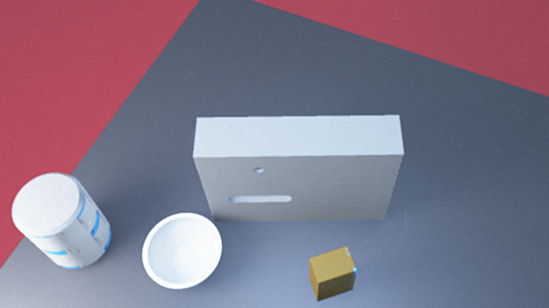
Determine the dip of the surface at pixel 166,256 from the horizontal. Around 42°.
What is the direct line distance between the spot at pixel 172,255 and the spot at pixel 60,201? Around 14.7 cm.
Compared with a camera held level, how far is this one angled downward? Around 60°.
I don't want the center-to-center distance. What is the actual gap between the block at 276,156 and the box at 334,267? Around 5.9 cm.
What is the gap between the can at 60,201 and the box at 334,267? Around 24.4 cm.
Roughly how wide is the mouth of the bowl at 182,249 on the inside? Around 7.9 cm.
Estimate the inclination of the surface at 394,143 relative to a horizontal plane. Around 0°.
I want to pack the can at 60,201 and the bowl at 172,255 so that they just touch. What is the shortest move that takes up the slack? Around 5.3 cm.
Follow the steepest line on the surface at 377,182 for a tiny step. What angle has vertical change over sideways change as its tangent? Around 90°.
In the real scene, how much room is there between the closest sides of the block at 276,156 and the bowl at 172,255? Around 1.2 cm.
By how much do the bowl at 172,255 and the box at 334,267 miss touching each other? Around 10.2 cm.
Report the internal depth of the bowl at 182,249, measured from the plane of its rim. Around 3.3 cm.
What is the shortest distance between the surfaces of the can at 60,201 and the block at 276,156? Around 12.5 cm.
